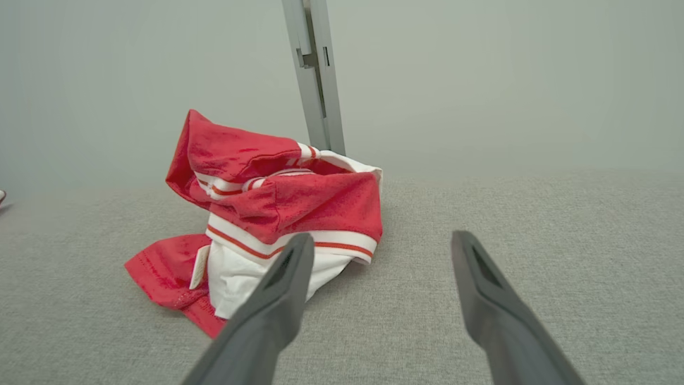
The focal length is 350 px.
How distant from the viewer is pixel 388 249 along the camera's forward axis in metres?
0.302

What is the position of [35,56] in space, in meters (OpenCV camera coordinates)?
(-0.668, -0.298, 0.802)

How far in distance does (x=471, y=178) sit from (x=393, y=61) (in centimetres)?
35.6

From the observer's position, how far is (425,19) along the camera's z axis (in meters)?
0.635

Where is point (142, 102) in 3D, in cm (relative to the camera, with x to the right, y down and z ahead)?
(-43.9, -19.7, 81.0)

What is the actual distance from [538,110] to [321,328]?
64.3 cm

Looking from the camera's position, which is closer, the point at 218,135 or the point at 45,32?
the point at 218,135

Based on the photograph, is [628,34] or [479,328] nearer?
[479,328]

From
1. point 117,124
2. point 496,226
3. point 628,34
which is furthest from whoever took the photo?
point 117,124

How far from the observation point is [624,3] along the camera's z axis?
1.855 ft

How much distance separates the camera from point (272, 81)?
73.9 centimetres

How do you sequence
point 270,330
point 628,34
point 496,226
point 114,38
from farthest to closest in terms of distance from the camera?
point 114,38 > point 628,34 > point 496,226 > point 270,330

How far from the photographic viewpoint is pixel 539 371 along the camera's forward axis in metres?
0.060

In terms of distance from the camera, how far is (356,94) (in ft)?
2.357

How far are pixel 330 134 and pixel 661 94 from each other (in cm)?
65.0

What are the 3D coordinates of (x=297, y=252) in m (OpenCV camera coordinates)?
(-0.013, 0.017, 0.100)

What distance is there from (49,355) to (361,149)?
2.014 ft

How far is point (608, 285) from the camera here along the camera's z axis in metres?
0.234

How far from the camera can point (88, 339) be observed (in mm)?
258

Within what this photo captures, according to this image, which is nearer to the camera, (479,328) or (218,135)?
(479,328)

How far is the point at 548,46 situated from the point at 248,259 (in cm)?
65.5

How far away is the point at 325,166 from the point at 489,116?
21.00 inches

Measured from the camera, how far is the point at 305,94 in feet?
2.431
